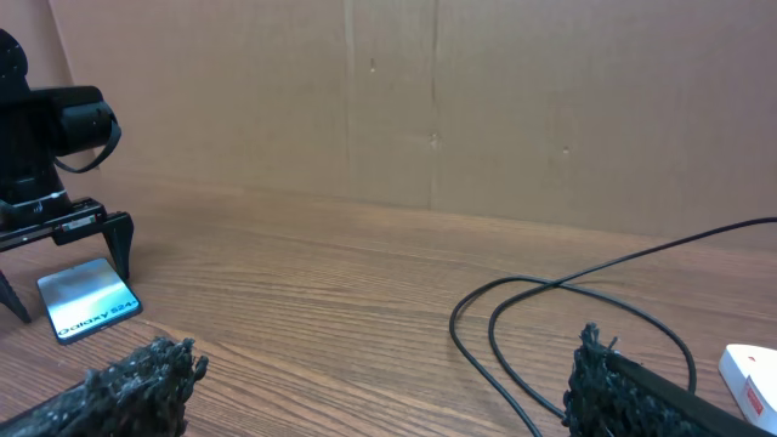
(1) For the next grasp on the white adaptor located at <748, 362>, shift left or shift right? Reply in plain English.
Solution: The white adaptor located at <748, 362> lies to the gripper's right.
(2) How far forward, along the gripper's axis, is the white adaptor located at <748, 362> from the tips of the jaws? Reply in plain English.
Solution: Along where the gripper points, the separation between its tips and the white adaptor located at <748, 362> is 0.162 m.
